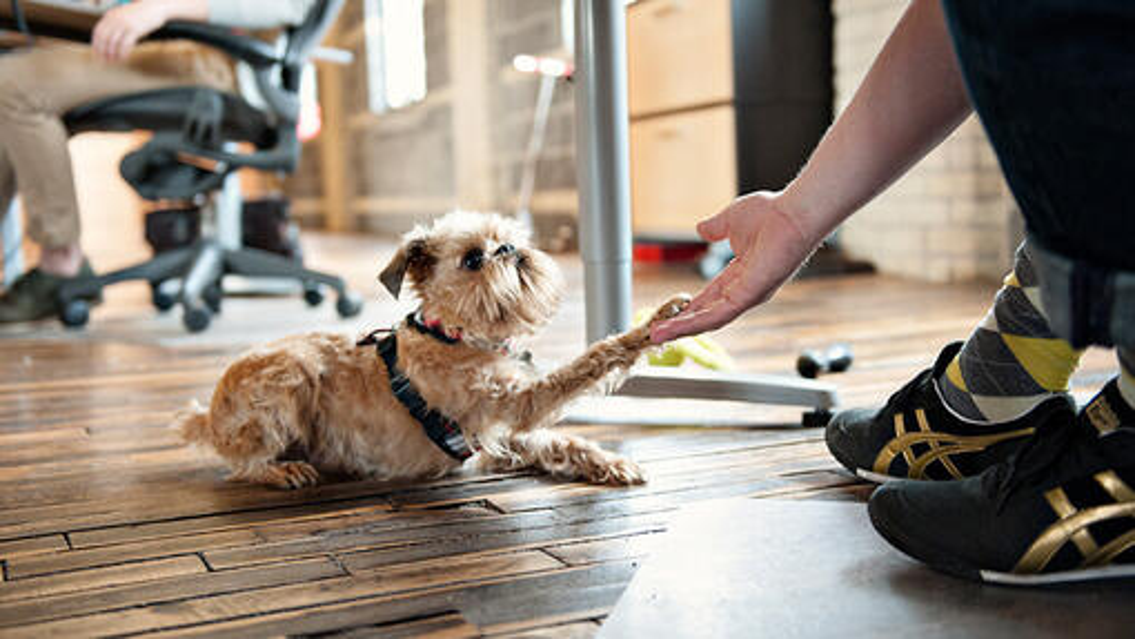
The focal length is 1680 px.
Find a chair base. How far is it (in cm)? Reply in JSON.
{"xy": [203, 281], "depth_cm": 320.8}
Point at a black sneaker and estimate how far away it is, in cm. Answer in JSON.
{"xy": [931, 433], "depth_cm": 161.5}
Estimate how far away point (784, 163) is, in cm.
381.7
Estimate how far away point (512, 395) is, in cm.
171.5
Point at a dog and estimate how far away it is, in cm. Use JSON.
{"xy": [423, 377], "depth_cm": 172.9}
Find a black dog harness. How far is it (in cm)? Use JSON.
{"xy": [412, 395], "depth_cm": 173.2}
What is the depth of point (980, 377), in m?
1.58
